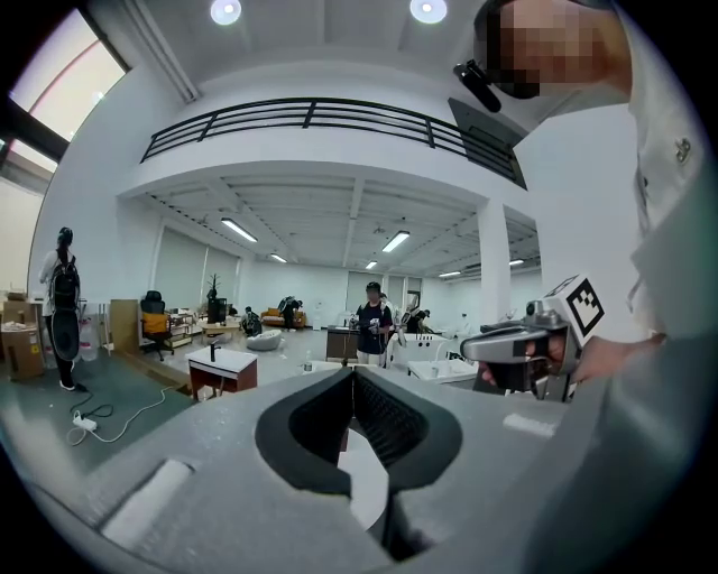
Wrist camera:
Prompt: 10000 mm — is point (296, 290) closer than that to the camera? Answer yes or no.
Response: yes

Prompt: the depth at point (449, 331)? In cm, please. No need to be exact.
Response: about 498 cm

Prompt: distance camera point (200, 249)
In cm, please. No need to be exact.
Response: about 364 cm

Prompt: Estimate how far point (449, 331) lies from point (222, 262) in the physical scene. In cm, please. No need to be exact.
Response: about 771 cm

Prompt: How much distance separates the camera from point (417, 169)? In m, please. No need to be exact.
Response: about 1.46 m

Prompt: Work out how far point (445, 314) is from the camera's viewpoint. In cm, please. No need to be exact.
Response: about 505 cm

